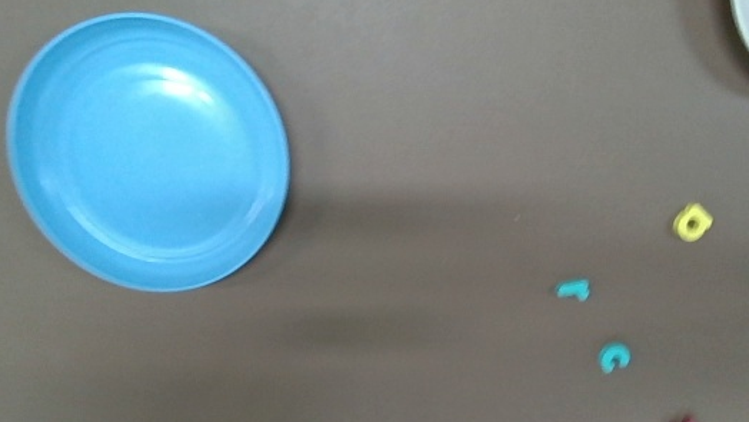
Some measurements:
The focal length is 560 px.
Prompt: Set the gripper width for the blue plate: how wide is it? Roughly is fine.
Response: That'd be about 20 centimetres.

Prompt: From this vantage point, how far off is the blue plate? Roughly is fine.
Response: It's about 41 centimetres away.

